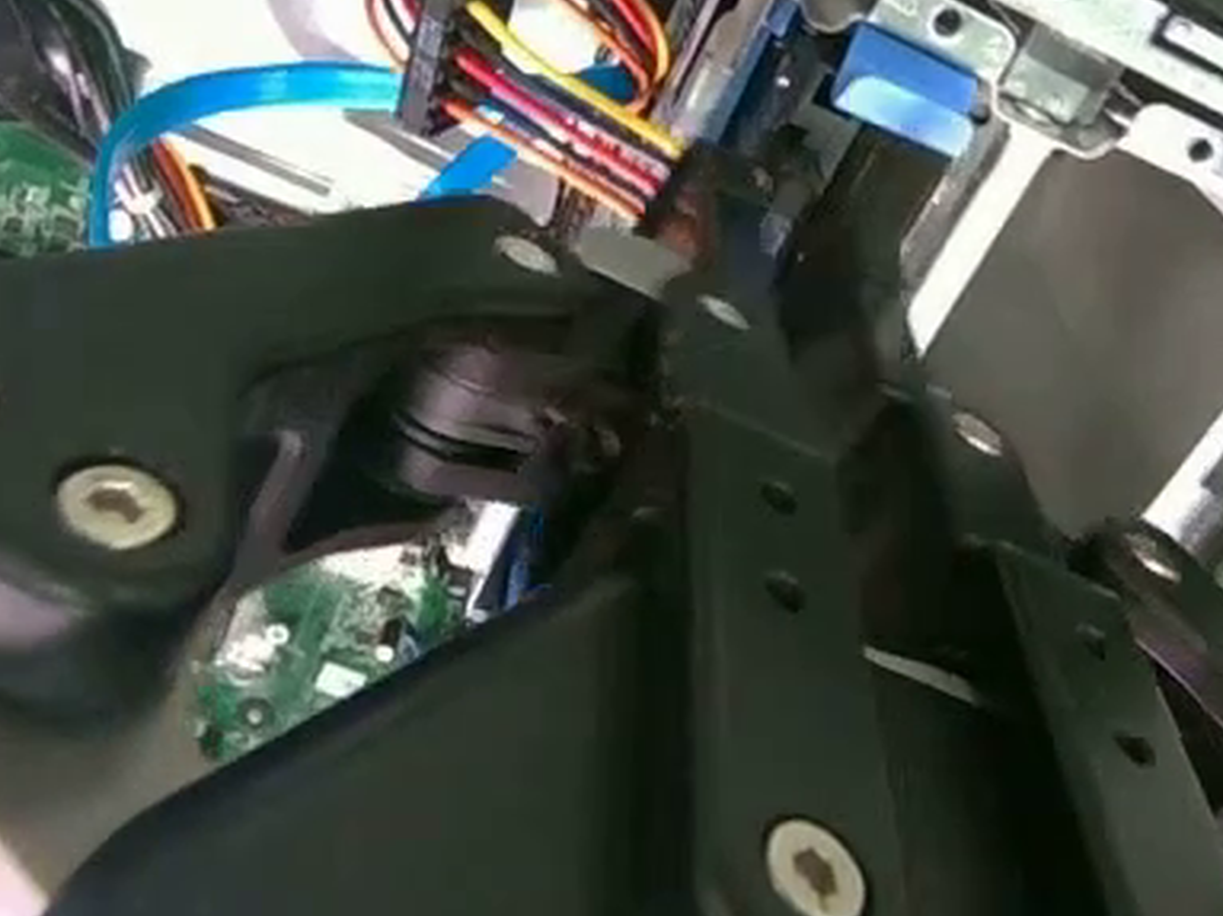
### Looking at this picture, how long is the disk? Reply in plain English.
1.7 cm.

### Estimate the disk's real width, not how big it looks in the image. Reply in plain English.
It's about 1.0 cm across.

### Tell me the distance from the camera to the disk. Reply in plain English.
Maybe 14.7 cm.

